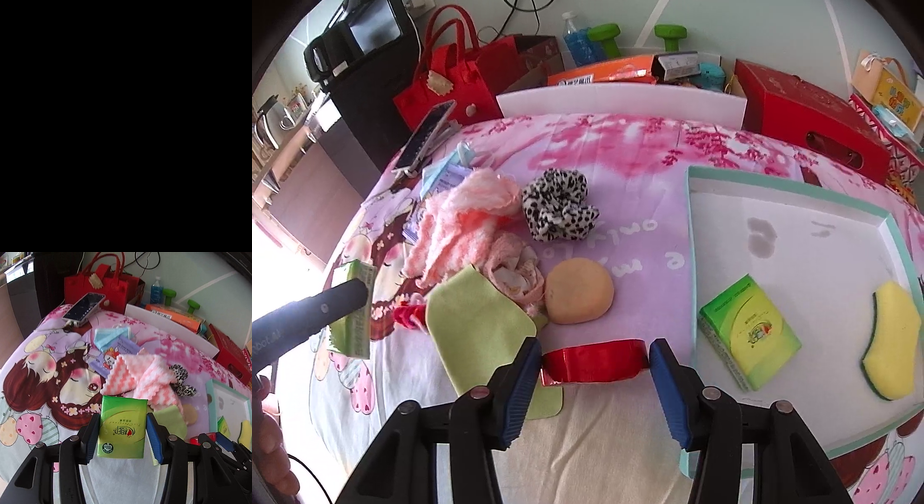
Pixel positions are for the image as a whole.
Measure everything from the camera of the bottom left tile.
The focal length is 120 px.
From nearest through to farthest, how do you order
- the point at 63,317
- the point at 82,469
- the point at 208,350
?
the point at 82,469 < the point at 63,317 < the point at 208,350

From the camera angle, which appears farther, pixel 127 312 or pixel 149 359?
pixel 127 312

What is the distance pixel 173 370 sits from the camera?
248mm

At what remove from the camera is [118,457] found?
0.320ft

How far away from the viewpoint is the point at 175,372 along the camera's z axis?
0.793ft

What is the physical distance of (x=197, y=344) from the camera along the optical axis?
396 millimetres

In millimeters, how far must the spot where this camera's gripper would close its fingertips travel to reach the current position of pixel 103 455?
48

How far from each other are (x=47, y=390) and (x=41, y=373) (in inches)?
1.81

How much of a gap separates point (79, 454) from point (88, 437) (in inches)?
0.63

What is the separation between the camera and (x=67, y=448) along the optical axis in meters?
0.059

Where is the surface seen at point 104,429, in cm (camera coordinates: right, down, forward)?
(-2.1, 5.0, 10.5)

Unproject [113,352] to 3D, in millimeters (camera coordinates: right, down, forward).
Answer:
(-26, -54, 248)

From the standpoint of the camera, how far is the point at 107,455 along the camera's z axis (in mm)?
97

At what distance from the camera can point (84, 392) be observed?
0.707 feet

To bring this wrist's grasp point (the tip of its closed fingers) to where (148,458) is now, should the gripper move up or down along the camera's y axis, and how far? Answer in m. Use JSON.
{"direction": "down", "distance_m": 0.098}

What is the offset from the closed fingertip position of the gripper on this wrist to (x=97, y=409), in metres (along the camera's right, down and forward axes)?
(-0.045, 0.013, 0.074)

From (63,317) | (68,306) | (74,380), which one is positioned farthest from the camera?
(68,306)

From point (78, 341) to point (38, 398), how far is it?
167 mm

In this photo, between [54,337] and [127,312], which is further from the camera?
[127,312]

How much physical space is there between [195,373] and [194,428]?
0.165 metres

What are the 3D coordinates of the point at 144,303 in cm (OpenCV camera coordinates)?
(10.3, -41.9, 57.4)

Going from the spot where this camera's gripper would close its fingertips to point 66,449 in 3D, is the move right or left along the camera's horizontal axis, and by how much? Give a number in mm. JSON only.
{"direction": "left", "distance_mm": 33}

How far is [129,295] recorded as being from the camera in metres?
0.377

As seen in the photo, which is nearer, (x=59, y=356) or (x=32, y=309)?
(x=59, y=356)

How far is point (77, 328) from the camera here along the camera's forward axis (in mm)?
308

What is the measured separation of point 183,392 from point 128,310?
1.154 ft
